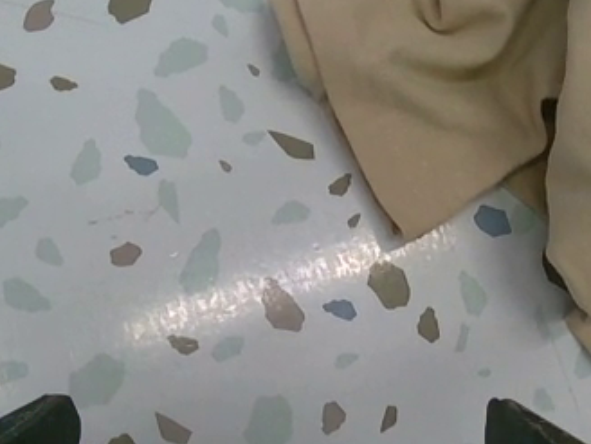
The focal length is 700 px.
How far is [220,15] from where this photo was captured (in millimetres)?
265

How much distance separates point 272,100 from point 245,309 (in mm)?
77

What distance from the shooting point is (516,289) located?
0.861ft

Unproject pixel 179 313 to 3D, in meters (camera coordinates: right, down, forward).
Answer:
(-0.039, 0.031, 0.235)

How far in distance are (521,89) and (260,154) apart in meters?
0.10

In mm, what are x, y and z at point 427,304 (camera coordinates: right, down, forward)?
(48, 30, 254)

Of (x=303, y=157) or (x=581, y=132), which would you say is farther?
(x=303, y=157)

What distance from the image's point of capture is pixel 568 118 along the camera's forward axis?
22.7 centimetres

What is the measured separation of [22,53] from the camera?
24.6 centimetres

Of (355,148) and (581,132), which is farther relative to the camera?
(355,148)

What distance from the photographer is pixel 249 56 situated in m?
0.26

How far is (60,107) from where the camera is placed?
24.4cm

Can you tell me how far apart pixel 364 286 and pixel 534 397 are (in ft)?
0.25

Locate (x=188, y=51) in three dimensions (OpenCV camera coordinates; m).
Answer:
(-0.038, -0.060, 0.259)

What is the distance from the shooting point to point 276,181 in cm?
25.4

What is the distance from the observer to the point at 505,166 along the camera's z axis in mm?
262

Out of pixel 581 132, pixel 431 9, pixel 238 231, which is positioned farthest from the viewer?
pixel 431 9

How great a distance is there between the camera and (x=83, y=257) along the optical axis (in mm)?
233

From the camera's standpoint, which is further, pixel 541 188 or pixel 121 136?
pixel 541 188

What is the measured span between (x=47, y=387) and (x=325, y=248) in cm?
10.4

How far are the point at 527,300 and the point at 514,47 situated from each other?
0.306ft

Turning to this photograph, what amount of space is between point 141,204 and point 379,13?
0.11m

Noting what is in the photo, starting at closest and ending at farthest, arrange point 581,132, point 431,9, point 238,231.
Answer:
point 581,132
point 238,231
point 431,9
